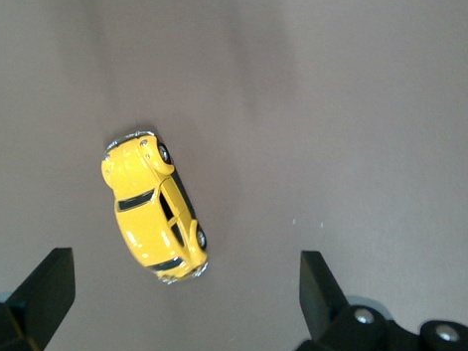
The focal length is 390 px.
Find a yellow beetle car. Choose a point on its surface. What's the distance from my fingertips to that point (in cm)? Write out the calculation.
Where the fingertips would meet: at (190, 259), depth: about 16.4 cm
Yellow beetle car: at (164, 236), depth: about 25.5 cm
Forward = object depth - fingertip depth = 25.5 - 16.4 = 9.1 cm
Right of the fingertips: about -2.3 cm
Down from the fingertips: about 1.8 cm
Straight-line distance = sqrt(forward^2 + right^2 + down^2) = sqrt(9.1^2 + (-2.3)^2 + 1.8^2) = 9.6 cm
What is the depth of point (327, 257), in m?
0.274
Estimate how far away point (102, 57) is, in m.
0.279
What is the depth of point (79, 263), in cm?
31.4
